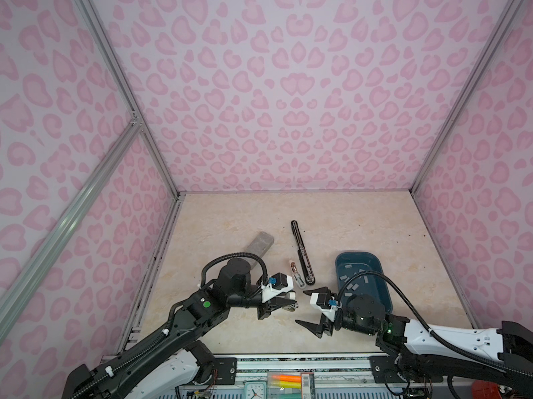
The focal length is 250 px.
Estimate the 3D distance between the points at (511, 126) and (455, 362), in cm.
69.7
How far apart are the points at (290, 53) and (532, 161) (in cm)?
77.9
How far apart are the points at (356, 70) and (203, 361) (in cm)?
101.0
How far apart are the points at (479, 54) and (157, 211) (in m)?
1.34
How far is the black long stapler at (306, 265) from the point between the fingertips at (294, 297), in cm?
26.7
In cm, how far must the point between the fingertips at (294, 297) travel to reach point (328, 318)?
10.5
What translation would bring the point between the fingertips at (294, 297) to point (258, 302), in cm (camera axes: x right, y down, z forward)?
-9.2, -1.1, -6.6
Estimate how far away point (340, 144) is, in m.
1.07
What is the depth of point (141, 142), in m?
1.00
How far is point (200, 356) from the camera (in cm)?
64.7
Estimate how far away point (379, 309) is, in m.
0.58
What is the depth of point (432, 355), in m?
0.61
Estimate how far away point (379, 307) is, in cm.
58.1
